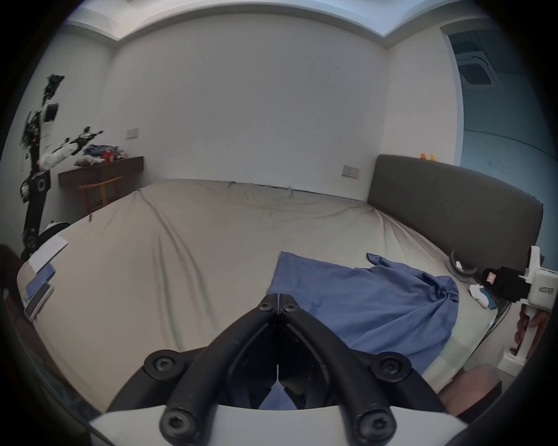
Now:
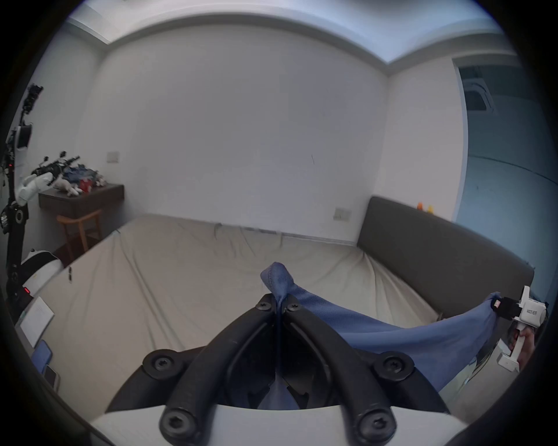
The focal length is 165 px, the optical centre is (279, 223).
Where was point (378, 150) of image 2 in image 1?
[381, 112]
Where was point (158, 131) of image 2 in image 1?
[174, 105]
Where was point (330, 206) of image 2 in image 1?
[338, 163]
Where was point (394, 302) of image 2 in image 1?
[404, 242]
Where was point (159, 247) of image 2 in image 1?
[177, 195]
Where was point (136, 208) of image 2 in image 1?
[155, 175]
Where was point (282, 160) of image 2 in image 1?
[290, 121]
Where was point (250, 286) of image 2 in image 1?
[261, 216]
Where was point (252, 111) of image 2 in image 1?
[260, 80]
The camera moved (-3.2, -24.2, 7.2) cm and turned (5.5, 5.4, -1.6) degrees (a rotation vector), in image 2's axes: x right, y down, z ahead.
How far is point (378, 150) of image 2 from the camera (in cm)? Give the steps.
Match in image 1: (381, 112)
Lens distortion: too large to triangulate
Depth by eye ≈ 127.2 cm
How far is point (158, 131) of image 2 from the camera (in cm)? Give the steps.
Match in image 1: (174, 105)
Lens distortion: too large to triangulate
Depth by eye ≈ 95.3 cm
